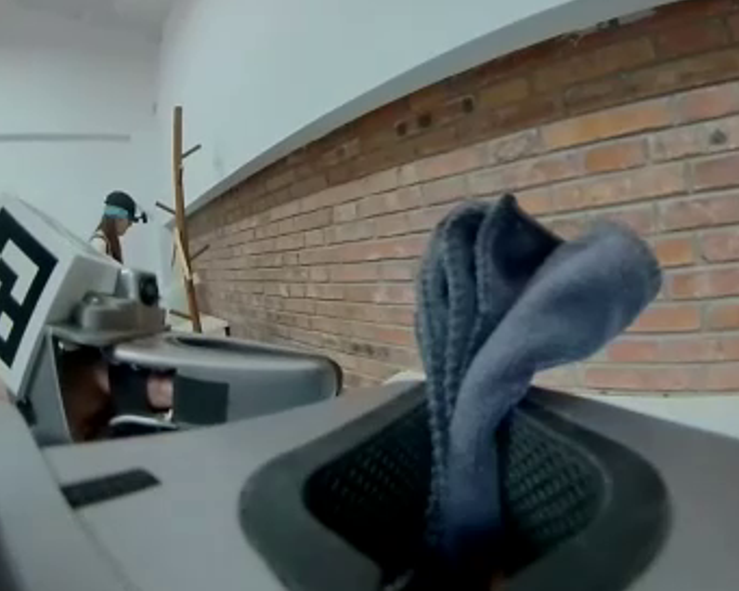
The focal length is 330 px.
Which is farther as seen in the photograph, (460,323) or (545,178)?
(545,178)

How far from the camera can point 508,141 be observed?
547mm

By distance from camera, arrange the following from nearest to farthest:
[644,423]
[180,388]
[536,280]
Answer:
[644,423] < [536,280] < [180,388]

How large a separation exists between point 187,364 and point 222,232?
187.8cm

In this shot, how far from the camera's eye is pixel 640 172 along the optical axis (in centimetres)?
38.7

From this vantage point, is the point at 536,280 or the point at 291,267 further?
the point at 291,267

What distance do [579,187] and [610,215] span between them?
75 millimetres

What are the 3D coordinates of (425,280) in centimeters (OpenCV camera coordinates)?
(1.8, -0.5, 10.6)

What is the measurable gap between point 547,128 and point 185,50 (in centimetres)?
218.4

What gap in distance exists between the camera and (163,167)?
2195 millimetres

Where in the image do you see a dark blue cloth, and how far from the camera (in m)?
[501, 319], 0.094 m

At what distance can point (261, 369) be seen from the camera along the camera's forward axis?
0.15 metres

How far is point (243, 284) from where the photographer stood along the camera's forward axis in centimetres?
168.9

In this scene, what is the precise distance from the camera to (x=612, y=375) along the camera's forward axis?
51.7cm

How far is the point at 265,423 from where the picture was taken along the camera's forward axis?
0.09m

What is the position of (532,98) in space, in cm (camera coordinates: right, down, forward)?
(29.4, -36.7, 48.4)

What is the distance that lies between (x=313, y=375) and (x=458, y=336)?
0.282ft

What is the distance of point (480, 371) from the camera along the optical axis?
0.09 meters
